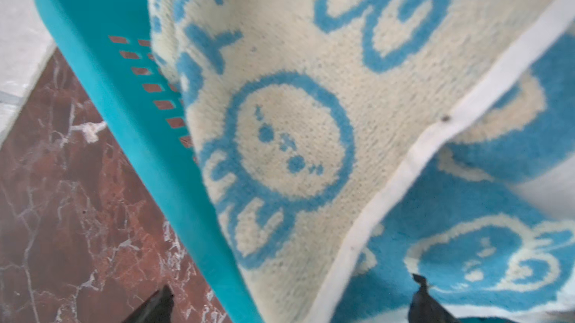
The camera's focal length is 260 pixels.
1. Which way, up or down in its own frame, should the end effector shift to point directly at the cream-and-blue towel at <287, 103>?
up
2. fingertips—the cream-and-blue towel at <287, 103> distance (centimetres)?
6.8
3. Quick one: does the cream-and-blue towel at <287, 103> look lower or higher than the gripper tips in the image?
higher
